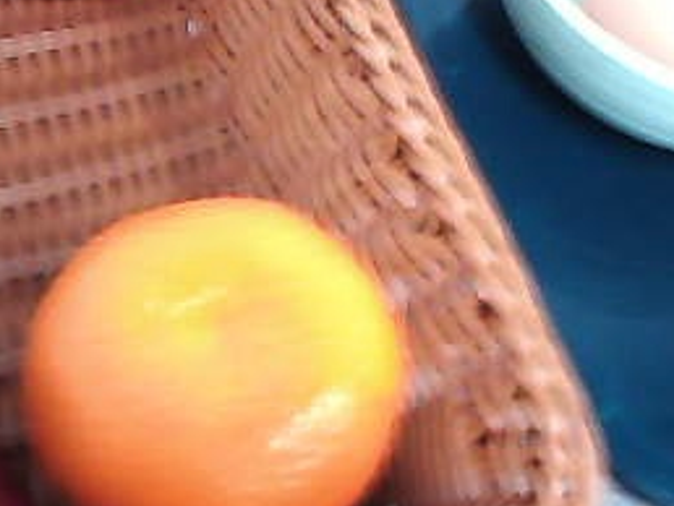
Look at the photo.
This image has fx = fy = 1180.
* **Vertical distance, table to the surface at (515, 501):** 5.2 cm
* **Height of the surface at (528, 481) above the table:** 5.5 cm
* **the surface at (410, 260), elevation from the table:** 4.4 cm
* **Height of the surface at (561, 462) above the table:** 6.1 cm
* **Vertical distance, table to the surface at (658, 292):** 0.0 cm
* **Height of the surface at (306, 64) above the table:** 3.9 cm
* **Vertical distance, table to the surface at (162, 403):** 6.5 cm
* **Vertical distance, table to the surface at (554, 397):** 6.2 cm
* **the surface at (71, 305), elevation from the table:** 5.8 cm
